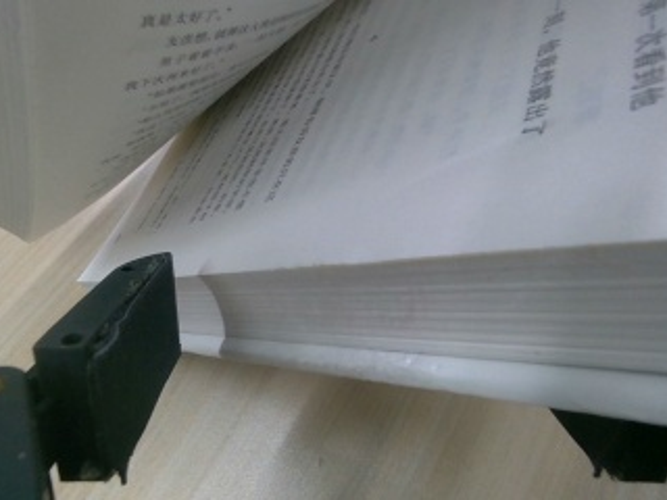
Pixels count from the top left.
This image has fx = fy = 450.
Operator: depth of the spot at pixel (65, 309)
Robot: Roughly 185 mm
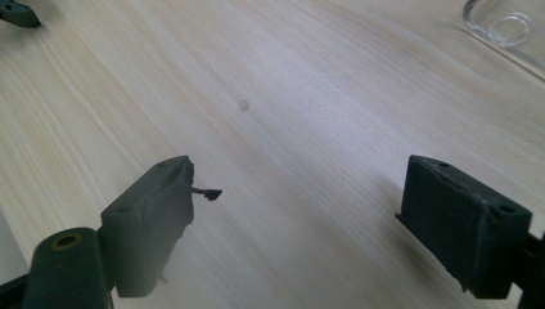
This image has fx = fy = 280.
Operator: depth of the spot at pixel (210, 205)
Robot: Roughly 139 mm
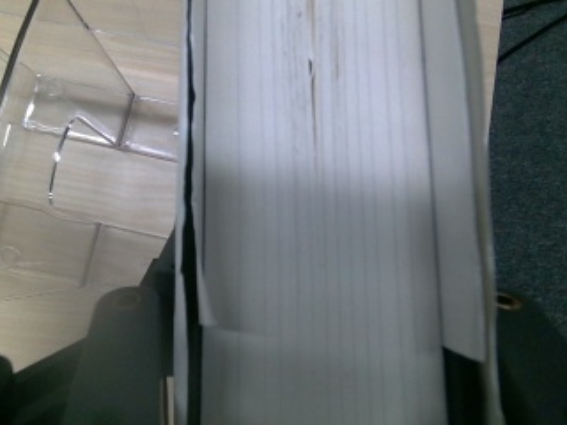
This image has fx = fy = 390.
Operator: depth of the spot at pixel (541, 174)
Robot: Roughly 995 mm
